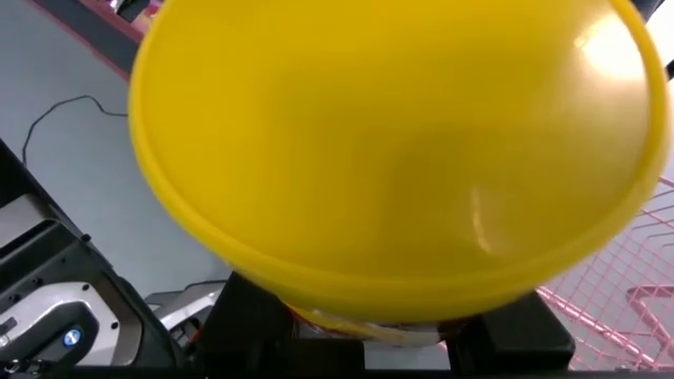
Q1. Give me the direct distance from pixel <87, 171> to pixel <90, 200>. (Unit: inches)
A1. 5.2 in or so.

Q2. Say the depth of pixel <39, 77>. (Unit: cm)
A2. Depth: 156.0 cm.

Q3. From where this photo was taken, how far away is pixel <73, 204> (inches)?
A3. Pixel <73, 204> sits about 54.3 in away.

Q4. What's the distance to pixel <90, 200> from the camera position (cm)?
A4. Somewhere near 138.2 cm.

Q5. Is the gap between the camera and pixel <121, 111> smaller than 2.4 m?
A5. yes

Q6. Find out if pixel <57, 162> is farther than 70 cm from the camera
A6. yes

